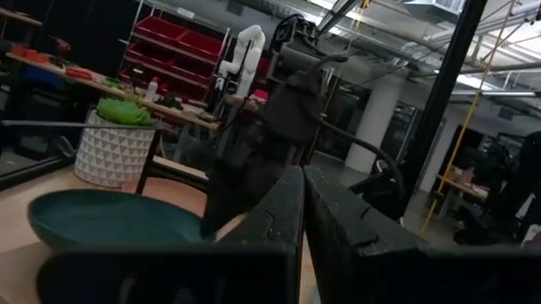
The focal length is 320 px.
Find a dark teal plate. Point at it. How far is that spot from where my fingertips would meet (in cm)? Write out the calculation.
Where the fingertips would meet: at (308, 184), depth ≈ 11.0 cm
Dark teal plate: at (87, 217), depth ≈ 36.4 cm
Forward = object depth − fingertip depth = 36.4 − 11.0 = 25.4 cm
Right of the fingertips ≈ -22.7 cm
Down from the fingertips ≈ 8.3 cm
Straight-line distance = √(forward² + right² + down²) = √(25.4² + (-22.7)² + 8.3²) = 35.1 cm
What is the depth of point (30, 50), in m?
2.979
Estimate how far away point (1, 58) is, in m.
3.014
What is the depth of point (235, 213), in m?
0.401
